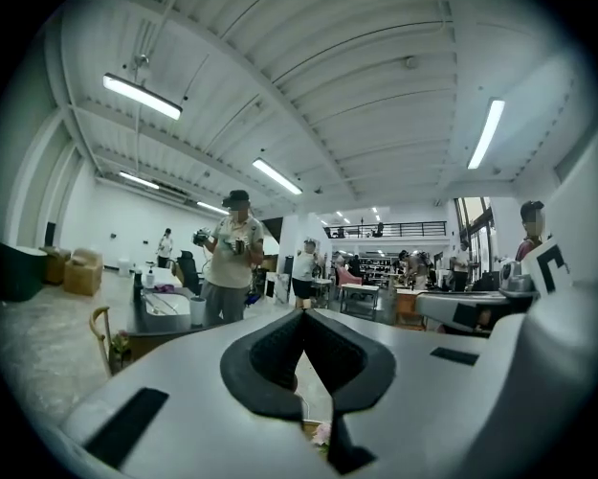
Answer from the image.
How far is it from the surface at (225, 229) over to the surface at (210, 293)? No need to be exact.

approx. 0.6 meters

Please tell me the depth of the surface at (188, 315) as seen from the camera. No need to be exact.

approx. 0.6 meters

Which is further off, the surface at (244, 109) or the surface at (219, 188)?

the surface at (219, 188)

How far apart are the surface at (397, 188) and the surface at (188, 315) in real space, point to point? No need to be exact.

approx. 3.7 meters

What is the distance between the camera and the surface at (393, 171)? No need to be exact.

approx. 2.2 meters

